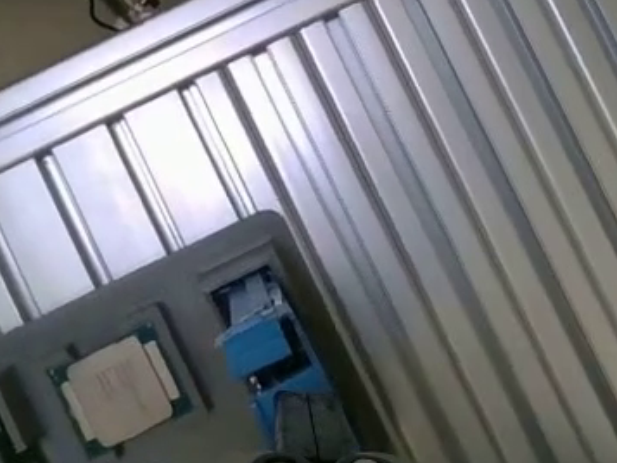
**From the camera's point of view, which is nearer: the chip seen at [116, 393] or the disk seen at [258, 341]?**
Looks like the disk.

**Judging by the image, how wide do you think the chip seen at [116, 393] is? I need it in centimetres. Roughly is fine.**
5 centimetres, roughly.

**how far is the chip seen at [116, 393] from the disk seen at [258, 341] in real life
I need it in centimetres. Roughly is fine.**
Around 16 centimetres.

